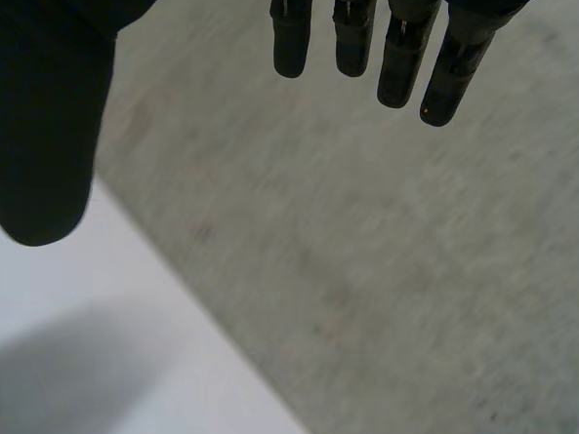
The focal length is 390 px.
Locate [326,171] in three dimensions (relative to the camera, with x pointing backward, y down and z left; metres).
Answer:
(-0.510, -0.061, -0.049)

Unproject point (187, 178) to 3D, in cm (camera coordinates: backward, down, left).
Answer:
(-53.0, -5.3, 14.1)

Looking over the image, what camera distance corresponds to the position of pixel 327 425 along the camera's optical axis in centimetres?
53.0

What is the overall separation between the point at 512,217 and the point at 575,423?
274 mm

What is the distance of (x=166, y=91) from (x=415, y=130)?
1.115 ft

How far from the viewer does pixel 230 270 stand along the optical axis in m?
0.531

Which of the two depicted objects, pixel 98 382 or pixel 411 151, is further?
pixel 411 151

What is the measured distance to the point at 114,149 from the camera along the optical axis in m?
0.538

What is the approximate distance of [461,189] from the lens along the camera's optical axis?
49.5cm

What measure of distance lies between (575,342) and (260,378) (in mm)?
405

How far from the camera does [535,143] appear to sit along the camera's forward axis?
1.581 ft

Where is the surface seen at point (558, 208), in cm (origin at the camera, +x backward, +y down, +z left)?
(-48.4, -1.1, -33.4)

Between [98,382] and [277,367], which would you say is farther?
[277,367]

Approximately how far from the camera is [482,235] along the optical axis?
0.496 metres

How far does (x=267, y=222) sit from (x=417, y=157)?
213 mm

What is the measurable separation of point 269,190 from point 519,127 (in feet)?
1.064

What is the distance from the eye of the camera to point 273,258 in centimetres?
52.4

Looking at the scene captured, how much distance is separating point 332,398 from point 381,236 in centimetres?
23.1

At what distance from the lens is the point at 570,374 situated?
496mm

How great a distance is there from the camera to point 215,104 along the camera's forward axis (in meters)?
0.520

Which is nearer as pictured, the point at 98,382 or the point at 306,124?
the point at 98,382
